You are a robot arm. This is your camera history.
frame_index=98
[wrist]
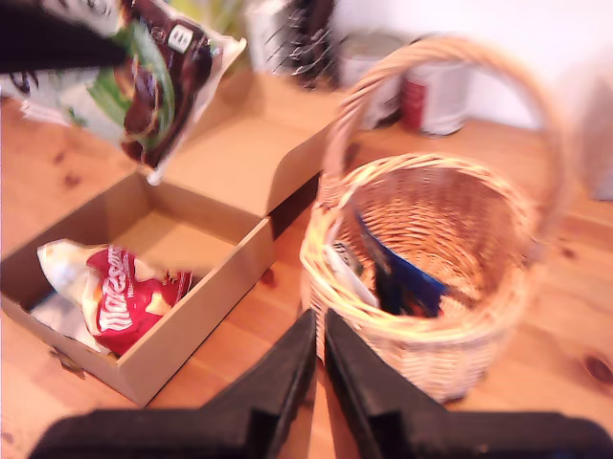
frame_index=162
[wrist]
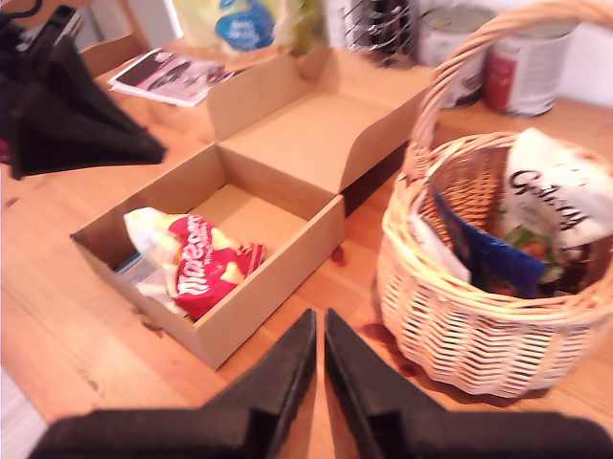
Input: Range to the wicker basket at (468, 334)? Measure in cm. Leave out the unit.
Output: 28.9
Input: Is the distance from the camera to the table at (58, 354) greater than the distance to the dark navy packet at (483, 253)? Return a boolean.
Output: True
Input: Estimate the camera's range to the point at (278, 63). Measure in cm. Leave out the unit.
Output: 63.1
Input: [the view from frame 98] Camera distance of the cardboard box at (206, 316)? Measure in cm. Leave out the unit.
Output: 41.4
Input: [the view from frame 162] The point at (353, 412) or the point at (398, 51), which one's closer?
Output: point at (353, 412)
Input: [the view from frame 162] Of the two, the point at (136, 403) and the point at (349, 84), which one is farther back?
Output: point at (349, 84)
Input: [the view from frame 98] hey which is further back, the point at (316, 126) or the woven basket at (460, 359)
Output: point at (316, 126)
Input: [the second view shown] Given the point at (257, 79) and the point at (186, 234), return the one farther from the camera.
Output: point at (257, 79)
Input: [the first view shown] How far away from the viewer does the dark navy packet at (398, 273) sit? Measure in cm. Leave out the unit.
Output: 31.3
